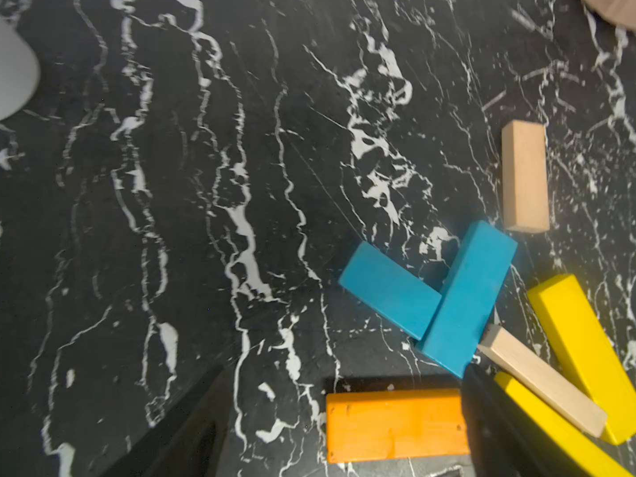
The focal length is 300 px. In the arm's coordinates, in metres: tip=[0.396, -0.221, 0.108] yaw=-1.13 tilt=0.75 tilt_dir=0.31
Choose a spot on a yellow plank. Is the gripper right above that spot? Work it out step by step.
Yellow plank: pixel (592, 459)
Going straight down, the gripper lands at: (329, 341)
Offset right in the picture ≈ 0.153 m
Offset up in the picture ≈ -0.061 m
Picture right, in the arm's axes = (cos(yaw), sin(yaw)) = (cos(-1.13), sin(-1.13)) = (0.427, -0.904)
Picture up, in the arm's axes = (-sin(yaw), cos(yaw)) = (0.904, 0.427)
Move = offset right × picture right + offset up × picture up = 0.153 × (0.427, -0.904) + (-0.061) × (0.904, 0.427) = (0.010, -0.164) m
New position = tip + move = (0.396, -0.221) + (0.010, -0.164) = (0.406, -0.385) m
Distance to move = √(0.010² + (-0.164)²) = 0.164 m
Lined up (within 0.02 m)? 0.164 ≥ 0.02, so no
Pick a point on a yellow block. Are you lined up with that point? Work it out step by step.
Yellow block: pixel (592, 367)
Going straight down, the gripper lands at: (329, 341)
Offset right in the picture ≈ 0.162 m
Offset up in the picture ≈ -0.015 m
Picture right, in the arm's axes = (cos(yaw), sin(yaw)) = (cos(-1.13), sin(-1.13)) = (0.427, -0.904)
Picture up, in the arm's axes = (-sin(yaw), cos(yaw)) = (0.904, 0.427)
Move = offset right × picture right + offset up × picture up = 0.162 × (0.427, -0.904) + (-0.015) × (0.904, 0.427) = (0.056, -0.153) m
New position = tip + move = (0.396, -0.221) + (0.056, -0.153) = (0.452, -0.374) m
Distance to move = √(0.056² + (-0.153)²) = 0.163 m
Lined up (within 0.02 m)? 0.163 ≥ 0.02, so no
